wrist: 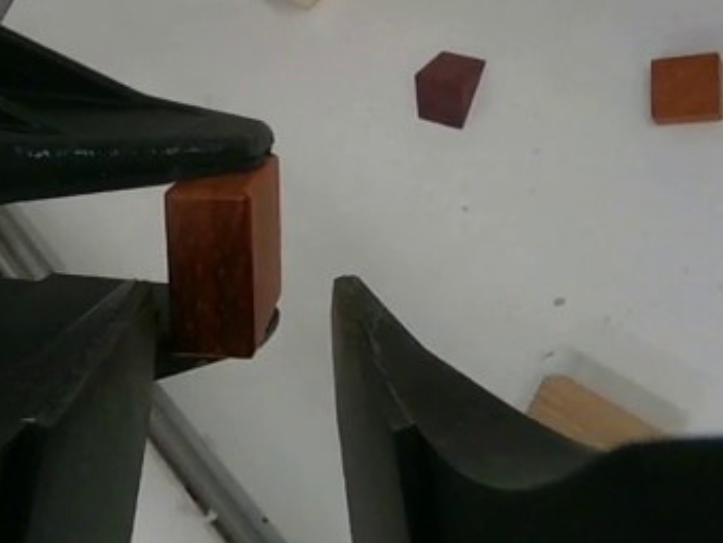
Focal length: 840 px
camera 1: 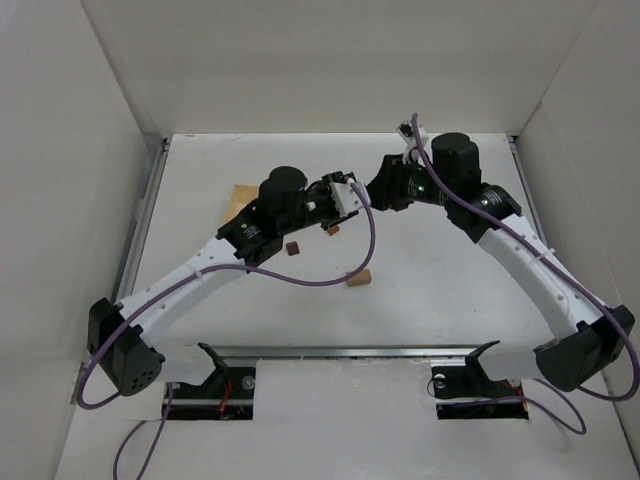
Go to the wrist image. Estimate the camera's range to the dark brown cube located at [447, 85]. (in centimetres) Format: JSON {"value_cm": 45.3}
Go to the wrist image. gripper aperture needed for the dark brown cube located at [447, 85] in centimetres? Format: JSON {"value_cm": 3.3}
